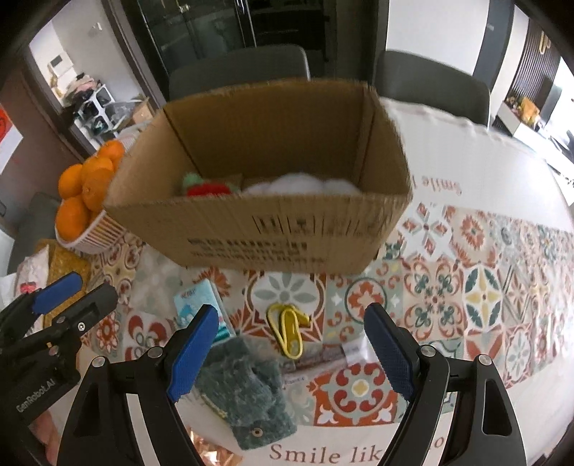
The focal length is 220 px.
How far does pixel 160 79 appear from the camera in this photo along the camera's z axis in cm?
102.8

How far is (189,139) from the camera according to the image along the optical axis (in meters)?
0.242

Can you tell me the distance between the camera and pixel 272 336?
0.754ft

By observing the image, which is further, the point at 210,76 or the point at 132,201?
the point at 210,76

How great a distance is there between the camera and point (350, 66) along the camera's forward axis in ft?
3.484

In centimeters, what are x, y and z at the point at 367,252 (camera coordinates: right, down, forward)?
(6.4, 0.5, 17.6)

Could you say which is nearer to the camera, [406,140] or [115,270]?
[115,270]

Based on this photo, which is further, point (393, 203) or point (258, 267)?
point (258, 267)

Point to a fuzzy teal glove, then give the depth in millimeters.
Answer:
(248, 386), 178 millimeters

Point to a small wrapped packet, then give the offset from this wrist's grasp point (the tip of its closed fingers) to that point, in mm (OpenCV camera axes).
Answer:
[329,355], offset (39, 73, 73)

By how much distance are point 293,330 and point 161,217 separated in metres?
0.162

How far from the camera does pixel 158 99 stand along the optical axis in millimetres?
1141

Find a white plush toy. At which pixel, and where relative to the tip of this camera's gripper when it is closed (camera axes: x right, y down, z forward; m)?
(302, 185), offset (0.011, -0.100, 0.094)

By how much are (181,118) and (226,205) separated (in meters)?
0.177

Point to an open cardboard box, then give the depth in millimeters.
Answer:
(273,236), 161 millimeters

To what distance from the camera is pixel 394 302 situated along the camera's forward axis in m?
0.229

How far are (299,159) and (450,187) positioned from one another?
0.250 meters

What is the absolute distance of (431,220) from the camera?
26.4 centimetres

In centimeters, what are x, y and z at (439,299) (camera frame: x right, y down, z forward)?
(18.4, 6.5, 22.2)

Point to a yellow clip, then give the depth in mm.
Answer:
[287,330], 212 mm

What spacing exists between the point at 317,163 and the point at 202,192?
0.150m

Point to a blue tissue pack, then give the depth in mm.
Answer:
(193, 305), 221 mm

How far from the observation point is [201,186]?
231 millimetres
